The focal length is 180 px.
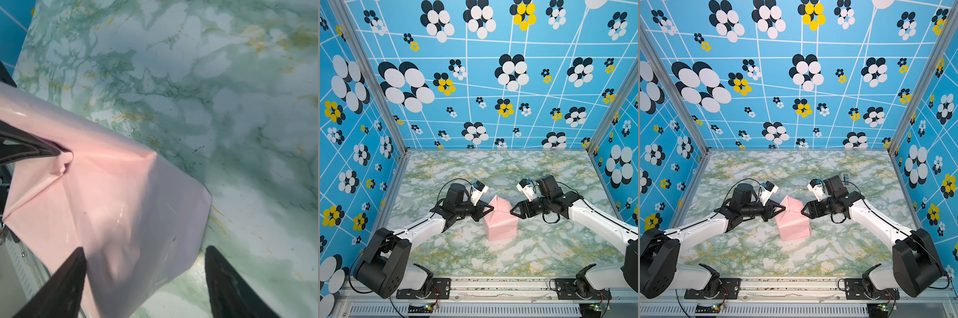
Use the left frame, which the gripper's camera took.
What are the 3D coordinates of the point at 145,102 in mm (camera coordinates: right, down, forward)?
(-20, -75, 250)

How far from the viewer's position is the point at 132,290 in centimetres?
9.5

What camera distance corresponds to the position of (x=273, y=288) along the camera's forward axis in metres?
0.17

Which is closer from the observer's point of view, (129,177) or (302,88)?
(129,177)

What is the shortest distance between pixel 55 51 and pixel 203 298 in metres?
0.48

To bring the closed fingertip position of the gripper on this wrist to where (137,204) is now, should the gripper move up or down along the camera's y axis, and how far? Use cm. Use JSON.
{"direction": "up", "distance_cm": 2.6}

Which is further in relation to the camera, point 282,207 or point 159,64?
point 159,64

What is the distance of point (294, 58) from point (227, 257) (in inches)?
7.67

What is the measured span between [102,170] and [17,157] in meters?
0.09

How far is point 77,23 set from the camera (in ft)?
1.11

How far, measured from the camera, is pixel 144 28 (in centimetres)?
26.0

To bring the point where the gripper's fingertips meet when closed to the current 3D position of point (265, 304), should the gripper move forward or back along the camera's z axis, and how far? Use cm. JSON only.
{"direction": "back", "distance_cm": 3.4}

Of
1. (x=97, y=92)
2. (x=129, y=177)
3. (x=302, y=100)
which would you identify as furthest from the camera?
(x=97, y=92)

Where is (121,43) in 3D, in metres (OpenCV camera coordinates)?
(-0.060, -0.176, 0.279)

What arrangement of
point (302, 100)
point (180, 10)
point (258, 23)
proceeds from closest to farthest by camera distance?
point (302, 100) < point (258, 23) < point (180, 10)

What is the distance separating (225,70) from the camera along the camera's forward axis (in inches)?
8.04

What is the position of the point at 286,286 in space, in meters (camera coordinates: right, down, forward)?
(0.111, 0.105, 0.168)

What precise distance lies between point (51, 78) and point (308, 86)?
16.94 inches

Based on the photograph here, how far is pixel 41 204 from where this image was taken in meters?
0.13

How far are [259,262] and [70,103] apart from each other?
0.36 meters

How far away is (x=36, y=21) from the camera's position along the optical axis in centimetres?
42.0

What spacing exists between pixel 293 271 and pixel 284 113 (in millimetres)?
134

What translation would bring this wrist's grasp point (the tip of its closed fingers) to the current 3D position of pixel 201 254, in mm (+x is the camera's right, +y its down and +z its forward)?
(54, 50, 106)

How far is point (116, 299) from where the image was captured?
9.0 centimetres

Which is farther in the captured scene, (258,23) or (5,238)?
(5,238)

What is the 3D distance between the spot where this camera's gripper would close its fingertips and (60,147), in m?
0.09

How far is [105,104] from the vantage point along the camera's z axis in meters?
0.28
